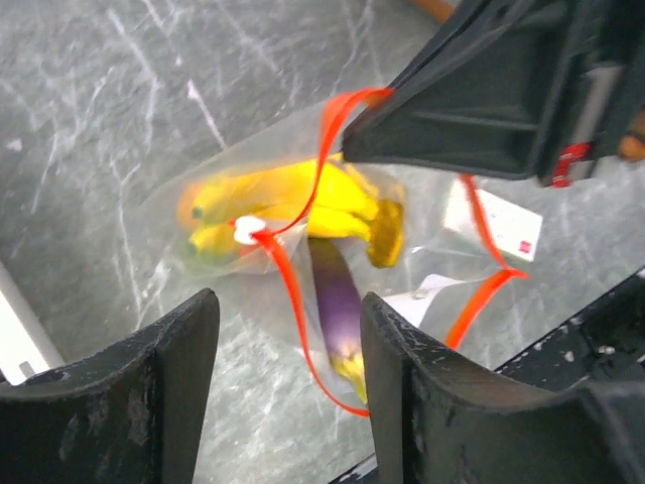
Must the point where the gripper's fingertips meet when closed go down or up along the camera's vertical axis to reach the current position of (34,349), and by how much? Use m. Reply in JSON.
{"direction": "down", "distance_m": 0.047}

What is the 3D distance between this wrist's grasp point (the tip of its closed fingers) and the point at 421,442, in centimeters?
8.5

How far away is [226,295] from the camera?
430 millimetres

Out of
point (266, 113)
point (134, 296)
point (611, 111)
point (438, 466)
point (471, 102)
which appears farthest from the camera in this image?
point (266, 113)

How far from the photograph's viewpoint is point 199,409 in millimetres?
118

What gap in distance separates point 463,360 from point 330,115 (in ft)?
0.422

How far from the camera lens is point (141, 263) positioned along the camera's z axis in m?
0.416

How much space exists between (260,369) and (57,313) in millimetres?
197

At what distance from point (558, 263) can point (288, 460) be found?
383 mm

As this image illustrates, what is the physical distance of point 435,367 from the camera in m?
0.083

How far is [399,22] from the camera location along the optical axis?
0.530 meters

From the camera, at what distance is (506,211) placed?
0.483 metres

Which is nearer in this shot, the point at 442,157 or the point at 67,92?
the point at 442,157

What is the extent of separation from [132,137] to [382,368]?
412 millimetres

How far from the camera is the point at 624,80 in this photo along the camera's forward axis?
0.148 metres

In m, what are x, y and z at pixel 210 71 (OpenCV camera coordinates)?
(-0.121, -0.184, 0.464)

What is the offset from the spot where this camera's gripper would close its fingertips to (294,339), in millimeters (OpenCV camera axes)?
(-17, 80, 291)

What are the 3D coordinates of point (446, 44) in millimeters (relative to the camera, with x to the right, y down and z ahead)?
(49, -78, 174)

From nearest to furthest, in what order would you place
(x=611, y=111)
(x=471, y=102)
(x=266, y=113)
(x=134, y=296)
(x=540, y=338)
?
(x=611, y=111)
(x=471, y=102)
(x=134, y=296)
(x=266, y=113)
(x=540, y=338)

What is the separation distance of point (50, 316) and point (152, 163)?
173 mm

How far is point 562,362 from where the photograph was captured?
0.507 metres

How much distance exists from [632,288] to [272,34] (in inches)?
20.65

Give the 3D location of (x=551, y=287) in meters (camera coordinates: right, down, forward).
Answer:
(0.271, 0.054, 0.521)

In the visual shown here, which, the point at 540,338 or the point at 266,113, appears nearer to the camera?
the point at 266,113

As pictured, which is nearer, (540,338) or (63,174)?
(63,174)

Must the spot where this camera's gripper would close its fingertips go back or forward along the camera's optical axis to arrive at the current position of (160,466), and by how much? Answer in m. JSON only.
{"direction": "back", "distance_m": 0.061}

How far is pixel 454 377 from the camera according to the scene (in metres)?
0.077
